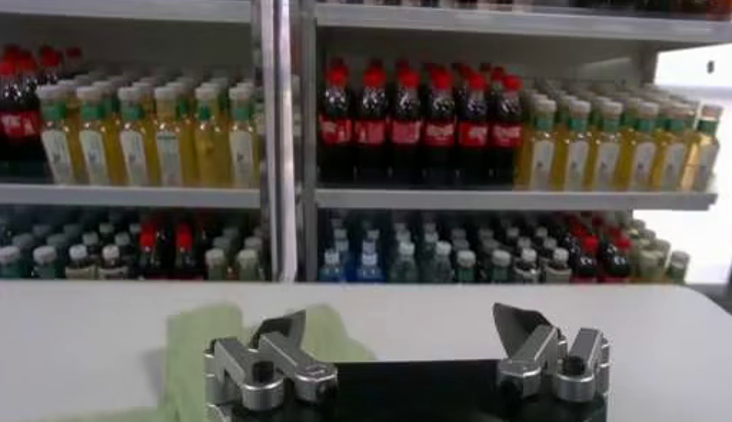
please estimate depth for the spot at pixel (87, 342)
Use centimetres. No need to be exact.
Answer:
38 centimetres
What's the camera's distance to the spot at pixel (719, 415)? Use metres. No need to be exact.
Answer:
0.30 metres
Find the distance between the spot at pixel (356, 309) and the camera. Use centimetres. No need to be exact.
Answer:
42 centimetres
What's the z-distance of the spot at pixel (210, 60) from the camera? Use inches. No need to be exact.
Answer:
49 inches
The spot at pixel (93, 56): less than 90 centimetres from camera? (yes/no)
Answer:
No
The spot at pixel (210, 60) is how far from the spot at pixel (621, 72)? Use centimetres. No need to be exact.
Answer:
111 centimetres
